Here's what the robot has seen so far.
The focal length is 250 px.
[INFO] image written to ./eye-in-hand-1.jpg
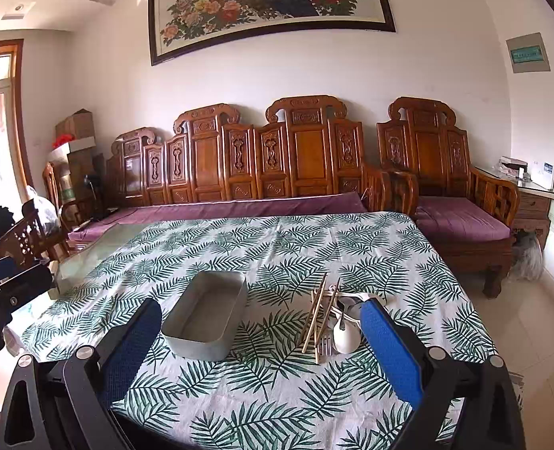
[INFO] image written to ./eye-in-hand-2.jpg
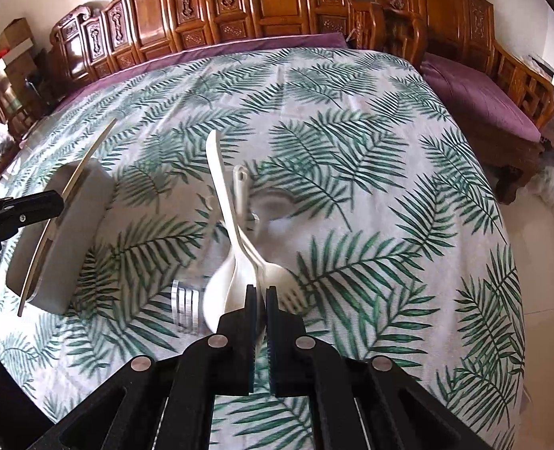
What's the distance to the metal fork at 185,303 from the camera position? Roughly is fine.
0.2 m
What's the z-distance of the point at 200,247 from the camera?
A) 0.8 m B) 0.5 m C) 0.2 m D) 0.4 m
C
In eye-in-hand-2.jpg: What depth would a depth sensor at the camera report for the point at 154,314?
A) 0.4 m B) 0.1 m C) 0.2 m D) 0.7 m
C
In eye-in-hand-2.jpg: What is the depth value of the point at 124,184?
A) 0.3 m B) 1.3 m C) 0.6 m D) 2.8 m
A
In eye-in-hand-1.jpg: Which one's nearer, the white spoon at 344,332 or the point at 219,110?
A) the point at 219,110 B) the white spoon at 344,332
B
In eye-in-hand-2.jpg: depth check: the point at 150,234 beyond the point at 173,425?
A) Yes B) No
A
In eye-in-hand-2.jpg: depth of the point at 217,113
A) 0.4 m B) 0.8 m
A
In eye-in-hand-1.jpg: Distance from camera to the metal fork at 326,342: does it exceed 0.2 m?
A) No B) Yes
B
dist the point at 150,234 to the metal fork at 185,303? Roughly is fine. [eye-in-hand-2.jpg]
0.1 m
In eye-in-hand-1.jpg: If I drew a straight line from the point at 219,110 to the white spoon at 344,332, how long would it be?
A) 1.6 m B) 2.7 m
A
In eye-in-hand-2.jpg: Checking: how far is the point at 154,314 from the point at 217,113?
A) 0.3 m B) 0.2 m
A
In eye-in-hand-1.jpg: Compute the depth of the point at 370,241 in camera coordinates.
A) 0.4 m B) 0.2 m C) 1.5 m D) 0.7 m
D
